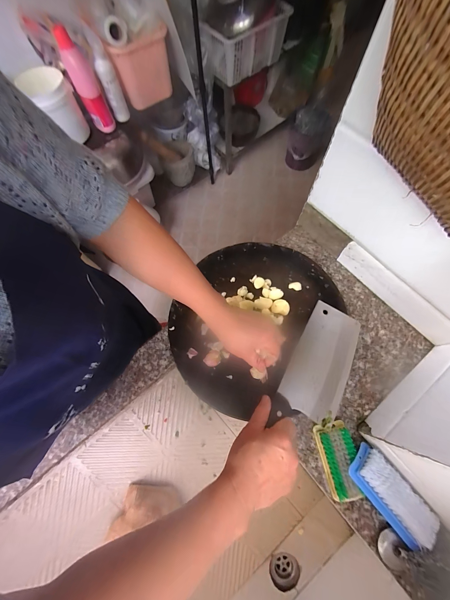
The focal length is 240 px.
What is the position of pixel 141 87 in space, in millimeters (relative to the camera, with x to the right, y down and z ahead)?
(-308, -780, 866)

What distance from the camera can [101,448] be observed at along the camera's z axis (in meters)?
0.416

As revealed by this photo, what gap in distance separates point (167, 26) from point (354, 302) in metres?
1.076

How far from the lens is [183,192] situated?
140.8cm

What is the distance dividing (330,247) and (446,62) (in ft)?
1.178

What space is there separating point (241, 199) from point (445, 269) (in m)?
1.220

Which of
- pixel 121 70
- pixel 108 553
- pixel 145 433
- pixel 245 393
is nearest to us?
pixel 108 553

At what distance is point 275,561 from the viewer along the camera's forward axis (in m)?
0.505

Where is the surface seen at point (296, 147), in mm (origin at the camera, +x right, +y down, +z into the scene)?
(421, -896, 1387)

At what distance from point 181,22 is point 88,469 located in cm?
155.8

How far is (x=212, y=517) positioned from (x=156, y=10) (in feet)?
4.258

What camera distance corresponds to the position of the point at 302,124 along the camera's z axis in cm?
127.1

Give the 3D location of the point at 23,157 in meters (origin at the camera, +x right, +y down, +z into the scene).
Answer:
(-0.156, -0.110, 0.183)

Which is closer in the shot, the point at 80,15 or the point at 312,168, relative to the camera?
the point at 80,15

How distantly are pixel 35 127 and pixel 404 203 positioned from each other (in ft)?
1.529

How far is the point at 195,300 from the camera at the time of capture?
0.330m

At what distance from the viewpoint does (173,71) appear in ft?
3.291

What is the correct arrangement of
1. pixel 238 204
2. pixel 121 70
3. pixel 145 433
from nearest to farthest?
pixel 145 433, pixel 121 70, pixel 238 204

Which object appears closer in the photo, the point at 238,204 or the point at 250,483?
the point at 250,483

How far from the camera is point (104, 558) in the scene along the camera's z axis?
220 mm

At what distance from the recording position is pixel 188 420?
457 millimetres

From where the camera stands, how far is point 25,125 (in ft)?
0.597

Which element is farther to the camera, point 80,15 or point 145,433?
point 80,15
